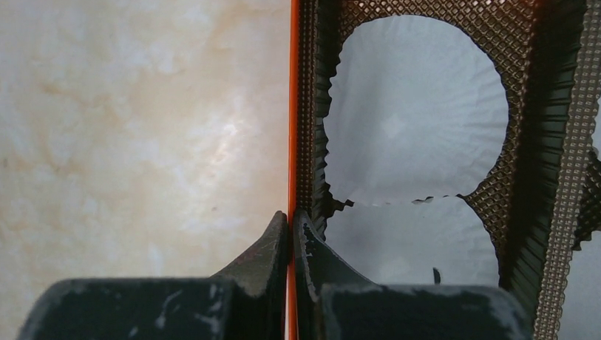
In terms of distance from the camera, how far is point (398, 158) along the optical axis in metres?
0.174

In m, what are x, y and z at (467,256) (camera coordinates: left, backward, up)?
(-0.091, -0.173, -0.048)

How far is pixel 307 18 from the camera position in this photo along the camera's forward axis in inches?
5.57

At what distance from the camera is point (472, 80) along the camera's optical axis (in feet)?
0.527

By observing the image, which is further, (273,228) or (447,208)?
(447,208)

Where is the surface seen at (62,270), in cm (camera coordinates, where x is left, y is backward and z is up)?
(20.1, -26.6, -8.5)

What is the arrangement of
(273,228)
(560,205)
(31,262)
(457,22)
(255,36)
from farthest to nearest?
1. (31,262)
2. (255,36)
3. (457,22)
4. (560,205)
5. (273,228)

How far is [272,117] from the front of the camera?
193 mm

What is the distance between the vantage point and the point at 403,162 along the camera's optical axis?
0.570 feet

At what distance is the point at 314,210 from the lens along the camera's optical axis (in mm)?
165

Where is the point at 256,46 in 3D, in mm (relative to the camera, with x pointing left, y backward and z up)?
(26, -189, 73)

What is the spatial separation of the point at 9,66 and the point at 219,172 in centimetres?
19.3

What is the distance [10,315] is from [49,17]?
270 mm

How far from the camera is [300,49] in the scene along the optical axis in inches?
5.65

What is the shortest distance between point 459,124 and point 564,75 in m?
0.046

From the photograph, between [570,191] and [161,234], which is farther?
[161,234]

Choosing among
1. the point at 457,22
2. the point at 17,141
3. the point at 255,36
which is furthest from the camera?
the point at 17,141

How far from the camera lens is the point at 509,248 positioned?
0.165 m

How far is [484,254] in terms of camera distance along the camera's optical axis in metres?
0.171

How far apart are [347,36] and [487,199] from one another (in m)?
0.114

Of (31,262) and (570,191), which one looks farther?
(31,262)

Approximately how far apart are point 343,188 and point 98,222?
19.4 cm

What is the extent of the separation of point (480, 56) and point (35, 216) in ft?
1.123
